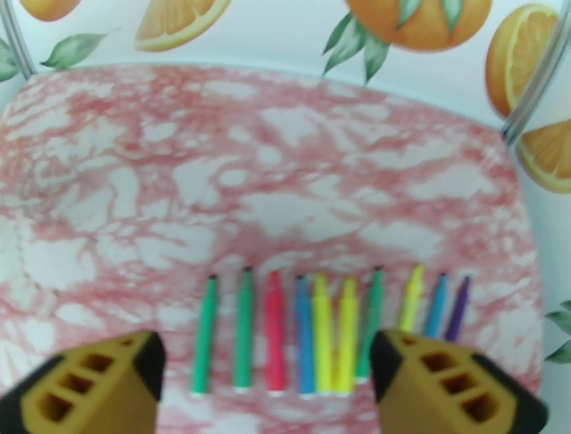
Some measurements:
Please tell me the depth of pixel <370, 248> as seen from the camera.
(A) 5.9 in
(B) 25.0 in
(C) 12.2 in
(C) 12.2 in
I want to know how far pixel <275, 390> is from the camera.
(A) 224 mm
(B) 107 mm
(A) 224 mm
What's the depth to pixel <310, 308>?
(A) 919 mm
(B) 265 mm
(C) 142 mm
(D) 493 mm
(B) 265 mm
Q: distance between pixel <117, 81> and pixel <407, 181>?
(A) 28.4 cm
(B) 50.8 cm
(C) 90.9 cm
(B) 50.8 cm
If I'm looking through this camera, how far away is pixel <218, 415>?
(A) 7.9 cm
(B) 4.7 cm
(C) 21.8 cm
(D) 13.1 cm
(C) 21.8 cm
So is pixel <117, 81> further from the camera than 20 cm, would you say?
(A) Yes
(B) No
(A) Yes
